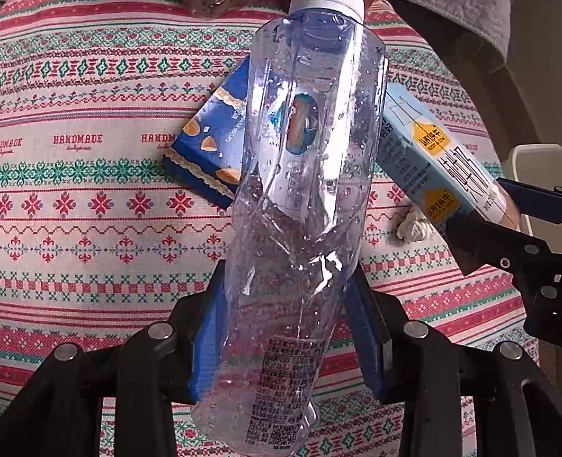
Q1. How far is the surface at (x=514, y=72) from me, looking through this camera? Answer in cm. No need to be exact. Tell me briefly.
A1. Estimated at 64 centimeters.

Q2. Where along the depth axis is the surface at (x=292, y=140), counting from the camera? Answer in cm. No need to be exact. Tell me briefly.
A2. 9 centimeters or so.

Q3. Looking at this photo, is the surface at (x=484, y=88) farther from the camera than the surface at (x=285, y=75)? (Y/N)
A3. Y

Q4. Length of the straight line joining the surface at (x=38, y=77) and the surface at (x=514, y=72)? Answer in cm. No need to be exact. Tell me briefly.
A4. About 100 centimeters, straight-line.

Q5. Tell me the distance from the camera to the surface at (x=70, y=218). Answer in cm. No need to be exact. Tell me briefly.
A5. The depth is 19 centimeters.

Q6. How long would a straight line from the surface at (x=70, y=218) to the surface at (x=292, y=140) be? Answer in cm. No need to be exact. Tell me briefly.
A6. It's about 18 centimeters.

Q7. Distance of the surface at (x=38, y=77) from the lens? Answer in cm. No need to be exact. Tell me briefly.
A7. Roughly 19 centimeters.

